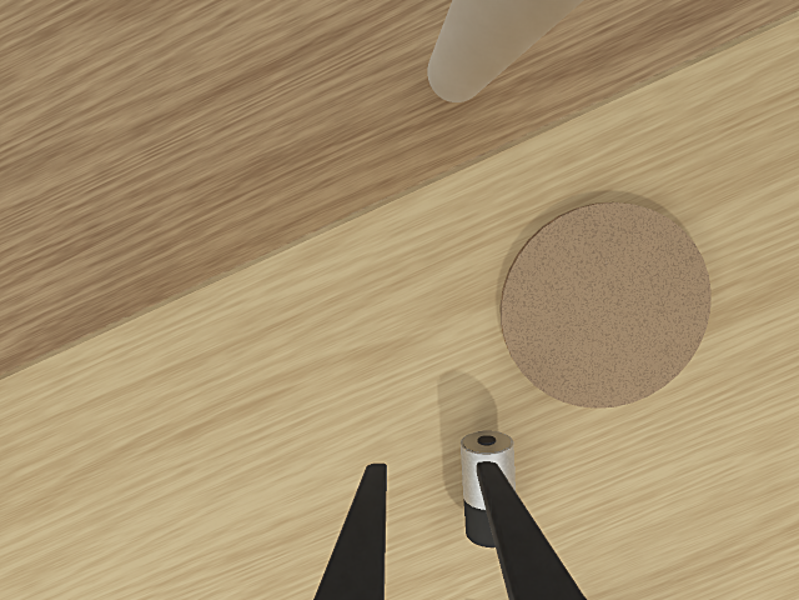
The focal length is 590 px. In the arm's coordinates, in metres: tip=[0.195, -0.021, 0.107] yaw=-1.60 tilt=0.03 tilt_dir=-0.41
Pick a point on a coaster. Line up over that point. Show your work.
Coaster: pixel (606, 305)
Where the gripper would land: (413, 349)
Offset right in the image ≈ 0.093 m
Offset up in the image ≈ 0.023 m
Image right, in the arm's axes = (cos(yaw), sin(yaw)) = (cos(-1.60), sin(-1.60)) = (-0.029, -1.000)
Image up, in the arm's axes = (-sin(yaw), cos(yaw)) = (1.000, -0.029)
Move = offset right × image right + offset up × image up = 0.093 × (-0.029, -1.000) + 0.023 × (1.000, -0.029) = (0.020, -0.094) m
New position = tip + move = (0.195, -0.021) + (0.020, -0.094) = (0.215, -0.115) m
Length of the move = √(0.020² + (-0.094)²) = 0.096 m
Lined up before moving (within 0.02 m)? 0.096 ≥ 0.02, so no
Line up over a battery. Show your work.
Battery: pixel (475, 453)
Where the gripper would land: (413, 349)
Offset right in the image ≈ 0.028 m
Offset up in the image ≈ -0.044 m
Image right, in the arm's axes = (cos(yaw), sin(yaw)) = (cos(-1.60), sin(-1.60)) = (-0.029, -1.000)
Image up, in the arm's axes = (-sin(yaw), cos(yaw)) = (1.000, -0.029)
Move = offset right × image right + offset up × image up = 0.028 × (-0.029, -1.000) + (-0.044) × (1.000, -0.029) = (-0.045, -0.027) m
New position = tip + move = (0.195, -0.021) + (-0.045, -0.027) = (0.150, -0.048) m
Length of the move = √((-0.045)² + (-0.027)²) = 0.052 m
Lined up before moving (within 0.02 m)? 0.052 ≥ 0.02, so no
